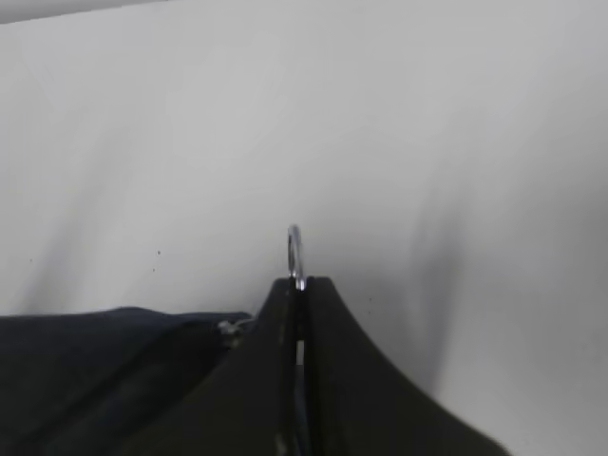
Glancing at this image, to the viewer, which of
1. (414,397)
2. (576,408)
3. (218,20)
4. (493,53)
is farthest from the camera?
(218,20)

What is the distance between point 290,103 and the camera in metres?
0.31

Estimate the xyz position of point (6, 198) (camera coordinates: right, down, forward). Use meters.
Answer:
(-0.280, -0.012, 0.439)

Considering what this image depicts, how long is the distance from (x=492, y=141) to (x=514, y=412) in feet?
0.40

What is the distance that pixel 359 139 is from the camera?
10.59 inches

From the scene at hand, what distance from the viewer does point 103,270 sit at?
336 millimetres

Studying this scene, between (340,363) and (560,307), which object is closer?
(340,363)

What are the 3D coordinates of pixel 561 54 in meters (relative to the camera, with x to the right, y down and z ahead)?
(0.125, -0.076, 0.230)

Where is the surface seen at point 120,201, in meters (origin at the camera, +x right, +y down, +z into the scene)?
(-0.141, -0.007, 0.354)

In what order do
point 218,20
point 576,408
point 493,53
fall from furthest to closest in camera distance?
point 218,20 > point 493,53 > point 576,408

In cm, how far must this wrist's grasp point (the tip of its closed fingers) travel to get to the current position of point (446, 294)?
11.2

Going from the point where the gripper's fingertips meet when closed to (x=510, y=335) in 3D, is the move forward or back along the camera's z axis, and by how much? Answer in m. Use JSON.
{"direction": "forward", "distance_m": 0.072}

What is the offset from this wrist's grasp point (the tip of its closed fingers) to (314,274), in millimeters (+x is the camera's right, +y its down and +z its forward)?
(6, 9, 129)

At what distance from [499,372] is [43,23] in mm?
591

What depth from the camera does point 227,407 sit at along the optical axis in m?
0.07

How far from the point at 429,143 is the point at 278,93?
0.12 m

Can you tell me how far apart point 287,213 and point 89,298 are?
0.17m

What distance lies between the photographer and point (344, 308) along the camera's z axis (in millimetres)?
99

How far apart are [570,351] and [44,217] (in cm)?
39.2

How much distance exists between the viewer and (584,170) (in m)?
0.20

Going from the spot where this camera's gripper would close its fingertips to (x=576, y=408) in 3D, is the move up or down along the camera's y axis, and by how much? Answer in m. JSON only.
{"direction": "down", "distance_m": 0.047}

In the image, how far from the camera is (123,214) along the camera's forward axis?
346mm

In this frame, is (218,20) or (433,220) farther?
(218,20)

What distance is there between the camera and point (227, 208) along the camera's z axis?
29.9 cm

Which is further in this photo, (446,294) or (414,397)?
(446,294)

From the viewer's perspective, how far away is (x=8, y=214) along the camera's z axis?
427 millimetres

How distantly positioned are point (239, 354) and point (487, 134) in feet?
0.63
